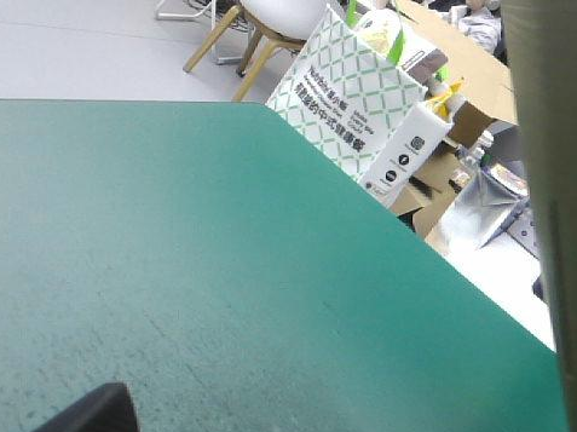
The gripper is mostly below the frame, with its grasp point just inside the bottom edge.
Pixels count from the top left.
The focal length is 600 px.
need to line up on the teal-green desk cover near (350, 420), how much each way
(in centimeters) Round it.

0 centimetres to the left, then 23 centimetres down

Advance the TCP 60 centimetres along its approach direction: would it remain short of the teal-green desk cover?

no

